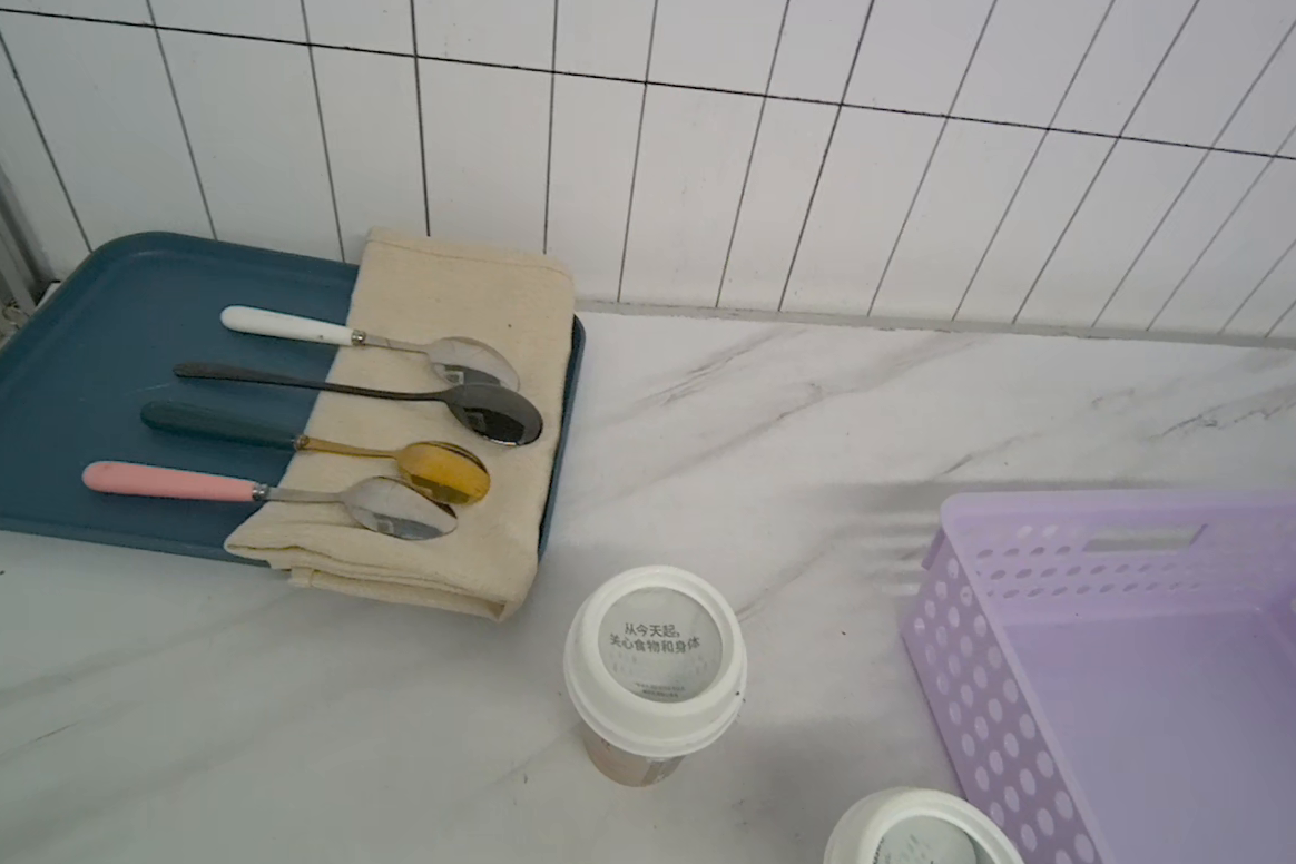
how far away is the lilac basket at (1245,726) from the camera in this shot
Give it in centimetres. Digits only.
39.7

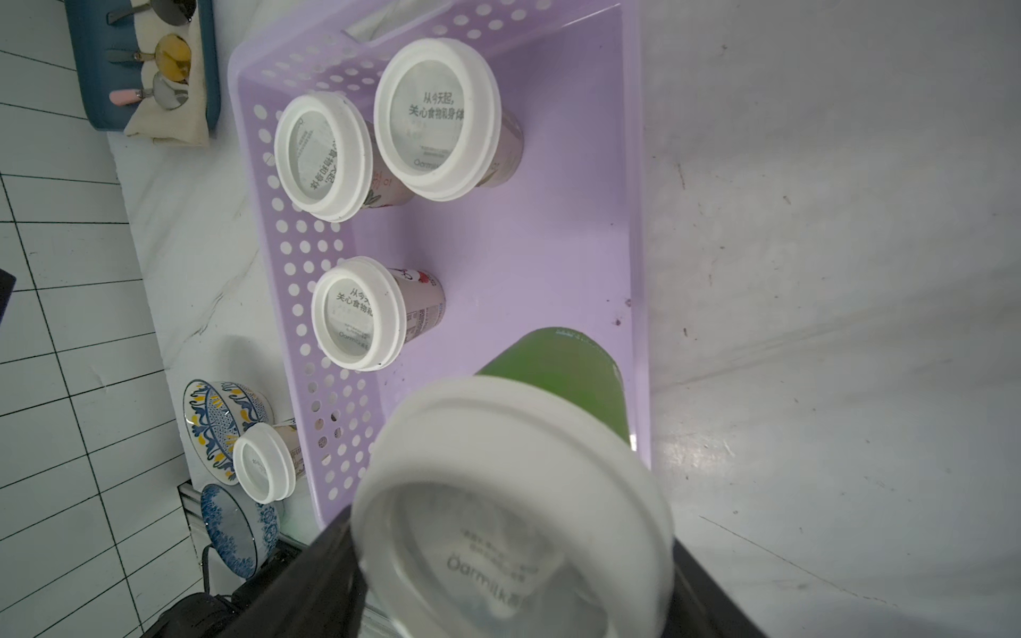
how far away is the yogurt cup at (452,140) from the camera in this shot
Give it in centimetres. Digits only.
18.1

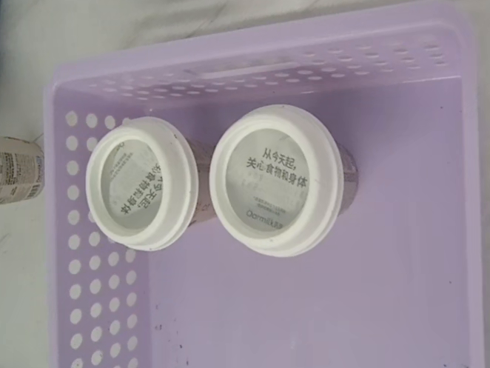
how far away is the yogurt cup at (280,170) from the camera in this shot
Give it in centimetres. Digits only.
24.8

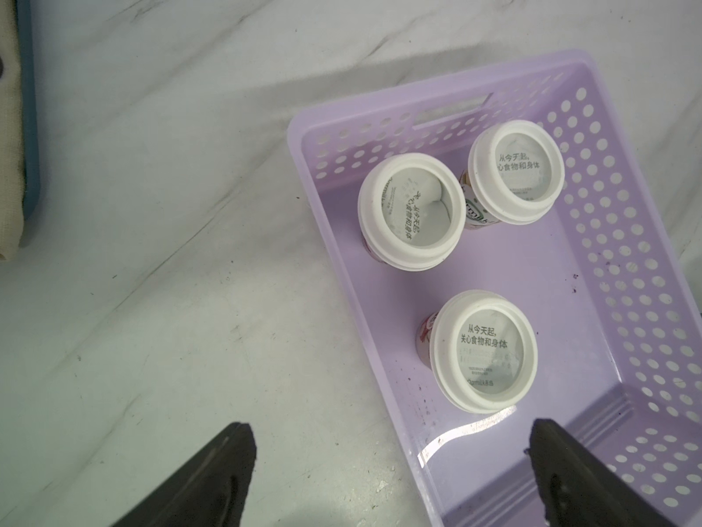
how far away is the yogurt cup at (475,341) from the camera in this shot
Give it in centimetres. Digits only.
18.6

